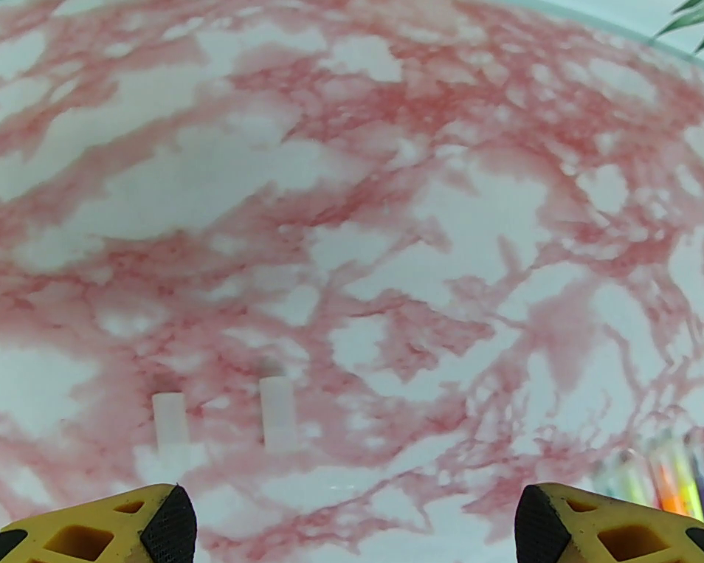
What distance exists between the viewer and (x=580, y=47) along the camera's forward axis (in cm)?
35.9

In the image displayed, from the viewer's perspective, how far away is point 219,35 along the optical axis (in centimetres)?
28.2

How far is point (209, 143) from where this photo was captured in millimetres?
261

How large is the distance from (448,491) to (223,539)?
11.5 centimetres

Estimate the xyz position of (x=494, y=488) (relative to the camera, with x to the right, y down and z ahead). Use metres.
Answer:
(0.076, 0.112, 0.244)

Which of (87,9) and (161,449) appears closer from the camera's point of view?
(161,449)

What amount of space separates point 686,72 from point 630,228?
259mm

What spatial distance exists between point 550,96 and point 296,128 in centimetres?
19.3

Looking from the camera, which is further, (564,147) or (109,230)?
(564,147)

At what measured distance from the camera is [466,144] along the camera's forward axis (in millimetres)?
298

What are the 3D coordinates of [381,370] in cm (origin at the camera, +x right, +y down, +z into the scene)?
(1.5, 4.4, 24.9)

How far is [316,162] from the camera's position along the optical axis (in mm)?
272

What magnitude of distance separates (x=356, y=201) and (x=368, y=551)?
18.4 centimetres

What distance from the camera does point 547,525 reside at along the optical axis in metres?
0.08

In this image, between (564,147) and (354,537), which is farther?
(564,147)

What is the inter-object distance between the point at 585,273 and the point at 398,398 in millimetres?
147

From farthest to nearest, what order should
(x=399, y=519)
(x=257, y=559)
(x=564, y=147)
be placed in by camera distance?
1. (x=564, y=147)
2. (x=399, y=519)
3. (x=257, y=559)

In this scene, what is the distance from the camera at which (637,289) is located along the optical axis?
11.82 inches

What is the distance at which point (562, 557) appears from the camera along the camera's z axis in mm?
71

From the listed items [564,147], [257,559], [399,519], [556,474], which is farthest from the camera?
[564,147]

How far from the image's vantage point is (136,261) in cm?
23.6

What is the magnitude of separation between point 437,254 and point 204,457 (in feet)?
0.53

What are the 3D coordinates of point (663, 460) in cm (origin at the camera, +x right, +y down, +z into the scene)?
(21.0, 12.3, 27.0)
